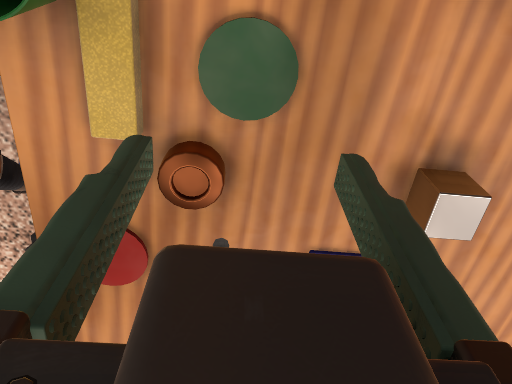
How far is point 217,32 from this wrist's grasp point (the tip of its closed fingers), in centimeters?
14.8

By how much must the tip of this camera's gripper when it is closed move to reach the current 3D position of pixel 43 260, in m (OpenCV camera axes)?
(-0.046, 0.029, -0.079)

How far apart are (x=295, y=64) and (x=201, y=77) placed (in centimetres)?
7.2

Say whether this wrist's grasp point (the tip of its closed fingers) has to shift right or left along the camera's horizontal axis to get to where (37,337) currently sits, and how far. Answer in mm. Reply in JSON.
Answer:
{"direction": "left", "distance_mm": 40}

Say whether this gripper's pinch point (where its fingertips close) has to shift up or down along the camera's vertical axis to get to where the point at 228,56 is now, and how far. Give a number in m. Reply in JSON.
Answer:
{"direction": "up", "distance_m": 0.087}

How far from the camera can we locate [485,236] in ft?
1.246

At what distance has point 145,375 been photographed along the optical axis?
34 millimetres

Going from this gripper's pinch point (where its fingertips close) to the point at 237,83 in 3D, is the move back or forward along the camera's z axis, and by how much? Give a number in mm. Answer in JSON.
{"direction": "forward", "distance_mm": 124}

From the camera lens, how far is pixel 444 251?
0.388 m

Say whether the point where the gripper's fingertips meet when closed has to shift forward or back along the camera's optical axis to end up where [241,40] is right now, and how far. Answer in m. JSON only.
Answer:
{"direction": "forward", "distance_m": 0.108}

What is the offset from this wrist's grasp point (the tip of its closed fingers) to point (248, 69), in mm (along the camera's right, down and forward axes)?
(-2, -79, 118)

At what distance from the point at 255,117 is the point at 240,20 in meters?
0.072

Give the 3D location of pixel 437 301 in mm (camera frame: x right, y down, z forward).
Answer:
(43, 26, 91)

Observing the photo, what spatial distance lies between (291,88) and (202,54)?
0.072m

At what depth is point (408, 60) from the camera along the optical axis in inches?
11.52

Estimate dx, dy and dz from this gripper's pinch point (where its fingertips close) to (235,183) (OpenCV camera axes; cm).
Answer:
(-1.4, 0.6, 17.5)

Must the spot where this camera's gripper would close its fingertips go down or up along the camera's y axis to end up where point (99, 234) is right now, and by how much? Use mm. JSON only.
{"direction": "down", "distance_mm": 25}

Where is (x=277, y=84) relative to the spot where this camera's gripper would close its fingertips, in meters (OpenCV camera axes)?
(0.021, -0.069, 0.125)

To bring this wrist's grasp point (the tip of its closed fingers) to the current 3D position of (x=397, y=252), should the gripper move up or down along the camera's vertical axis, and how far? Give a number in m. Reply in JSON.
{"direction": "down", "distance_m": 0.030}

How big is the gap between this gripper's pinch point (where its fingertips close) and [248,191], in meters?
0.180
